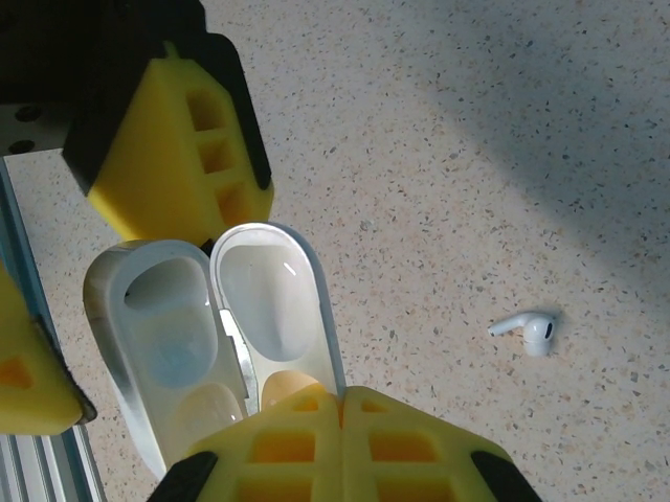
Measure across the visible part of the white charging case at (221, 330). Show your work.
Actual size ~ 4.4 cm
Edges: (109, 372), (327, 292)
Size in the image = sqrt((327 - 109)**2 + (372 - 292)**2) = 232 px
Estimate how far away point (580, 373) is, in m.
0.208
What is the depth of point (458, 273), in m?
0.243
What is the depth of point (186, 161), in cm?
9.3
